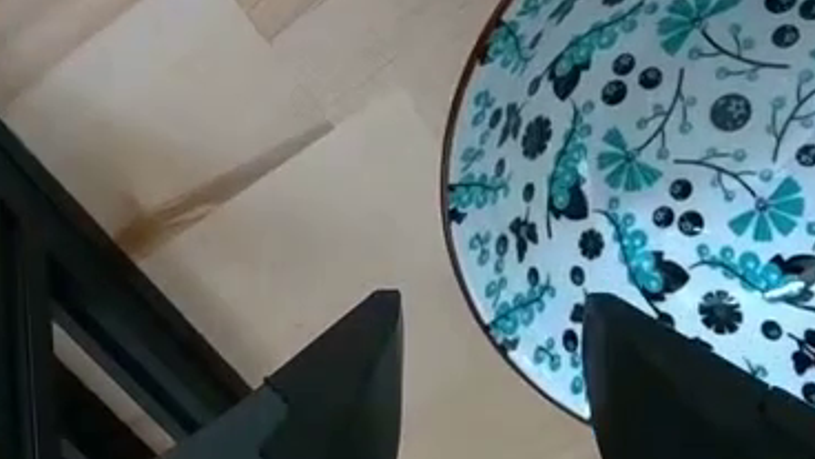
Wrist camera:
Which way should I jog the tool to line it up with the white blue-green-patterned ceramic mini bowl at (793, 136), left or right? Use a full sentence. To reach the white blue-green-patterned ceramic mini bowl at (793, 136), the hand has to go right.
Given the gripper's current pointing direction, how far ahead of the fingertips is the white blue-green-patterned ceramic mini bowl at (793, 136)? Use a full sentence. The forward offset of the white blue-green-patterned ceramic mini bowl at (793, 136) from the gripper's fingertips along the approach axis is 2.6 inches.
